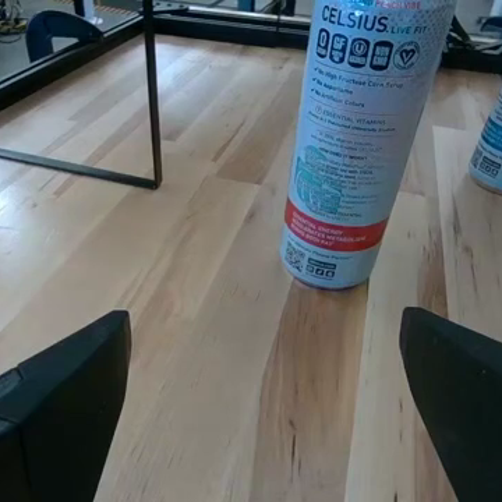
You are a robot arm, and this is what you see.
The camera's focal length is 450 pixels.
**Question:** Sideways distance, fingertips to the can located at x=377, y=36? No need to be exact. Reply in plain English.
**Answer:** The lateral offset of the can located at x=377, y=36 from the gripper fingertips is 5 cm right.

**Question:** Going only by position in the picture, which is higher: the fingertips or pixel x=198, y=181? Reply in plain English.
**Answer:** In the picture, pixel x=198, y=181 appears higher than the fingertips.

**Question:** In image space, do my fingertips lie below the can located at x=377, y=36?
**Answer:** Yes.

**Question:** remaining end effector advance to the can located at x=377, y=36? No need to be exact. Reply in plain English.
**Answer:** The can located at x=377, y=36 lies ahead of the gripper tips, along the gripper axis, by 9 cm.

